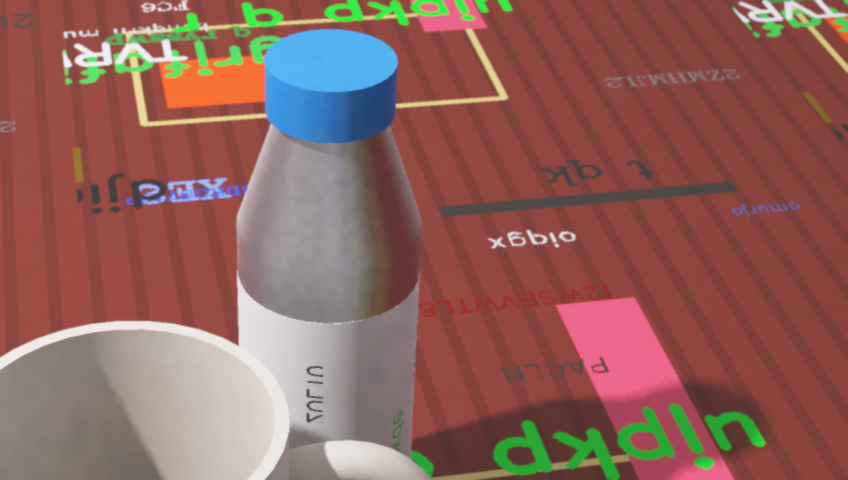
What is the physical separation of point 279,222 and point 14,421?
7.4 centimetres

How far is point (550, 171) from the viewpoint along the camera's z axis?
61.7cm

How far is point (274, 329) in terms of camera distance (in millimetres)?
399

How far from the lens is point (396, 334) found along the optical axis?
0.41 metres

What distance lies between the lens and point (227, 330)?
1.738ft

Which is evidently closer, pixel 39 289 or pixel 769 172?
pixel 39 289

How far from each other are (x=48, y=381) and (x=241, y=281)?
53mm

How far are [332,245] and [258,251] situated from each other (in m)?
0.02

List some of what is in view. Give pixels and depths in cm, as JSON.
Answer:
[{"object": "bottle", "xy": [332, 243], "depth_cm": 38.4}]

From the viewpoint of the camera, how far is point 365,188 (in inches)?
15.07

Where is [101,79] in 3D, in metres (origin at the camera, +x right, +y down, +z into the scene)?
(-0.127, -0.063, 0.661)

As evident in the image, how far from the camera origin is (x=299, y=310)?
393 mm

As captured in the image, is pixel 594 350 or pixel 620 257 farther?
pixel 620 257

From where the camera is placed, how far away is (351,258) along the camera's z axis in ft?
1.27

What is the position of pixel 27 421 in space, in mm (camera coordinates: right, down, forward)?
(-90, 41, 380)

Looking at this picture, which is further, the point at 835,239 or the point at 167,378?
the point at 835,239

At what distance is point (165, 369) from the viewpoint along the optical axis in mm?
386
